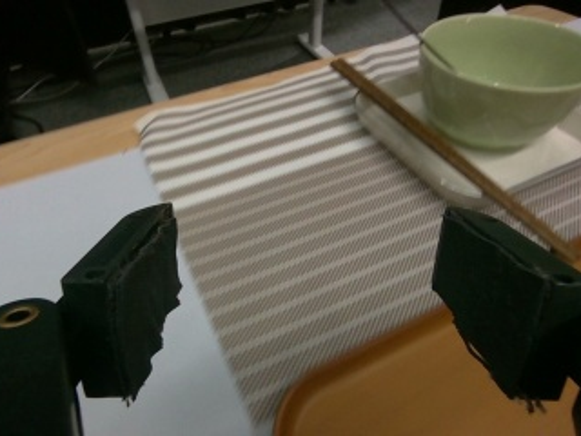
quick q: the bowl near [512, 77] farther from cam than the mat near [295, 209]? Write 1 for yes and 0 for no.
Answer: 1
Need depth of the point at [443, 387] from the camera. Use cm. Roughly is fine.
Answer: 19cm
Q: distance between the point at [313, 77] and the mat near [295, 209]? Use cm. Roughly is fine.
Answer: 19cm
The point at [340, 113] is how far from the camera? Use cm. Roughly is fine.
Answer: 35cm
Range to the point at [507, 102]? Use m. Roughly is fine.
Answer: 0.25m
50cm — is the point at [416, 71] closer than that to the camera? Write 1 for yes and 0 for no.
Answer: 1
